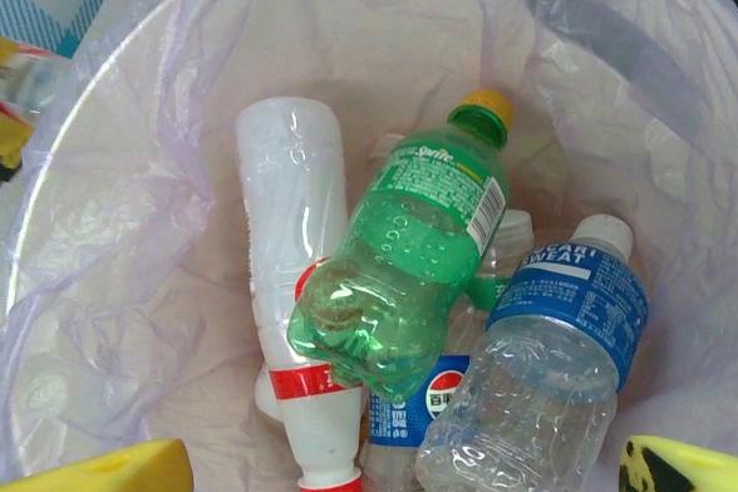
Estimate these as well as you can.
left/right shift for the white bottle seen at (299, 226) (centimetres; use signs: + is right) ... -5
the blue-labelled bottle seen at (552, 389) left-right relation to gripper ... right
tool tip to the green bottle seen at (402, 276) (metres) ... 0.10
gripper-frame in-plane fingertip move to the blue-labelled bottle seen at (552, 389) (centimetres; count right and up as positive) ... (6, -5)
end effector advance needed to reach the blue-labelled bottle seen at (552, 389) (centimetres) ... 8
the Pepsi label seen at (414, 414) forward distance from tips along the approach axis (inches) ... 4
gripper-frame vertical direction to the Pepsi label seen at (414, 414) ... down
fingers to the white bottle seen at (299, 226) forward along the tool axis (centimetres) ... 15
